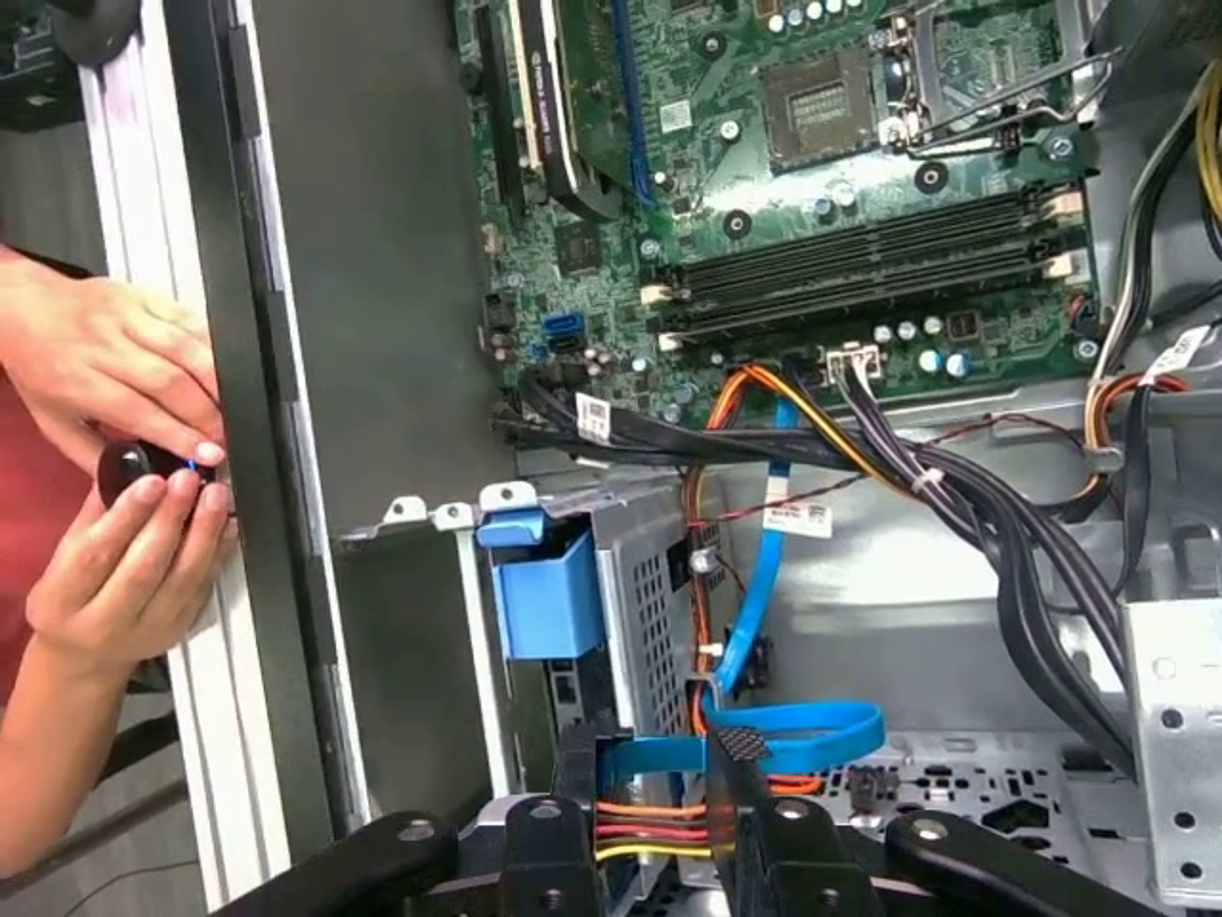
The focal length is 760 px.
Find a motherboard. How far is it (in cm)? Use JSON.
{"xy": [816, 186], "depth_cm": 30.1}
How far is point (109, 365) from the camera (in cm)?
41.3
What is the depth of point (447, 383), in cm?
31.2
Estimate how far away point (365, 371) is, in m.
0.253
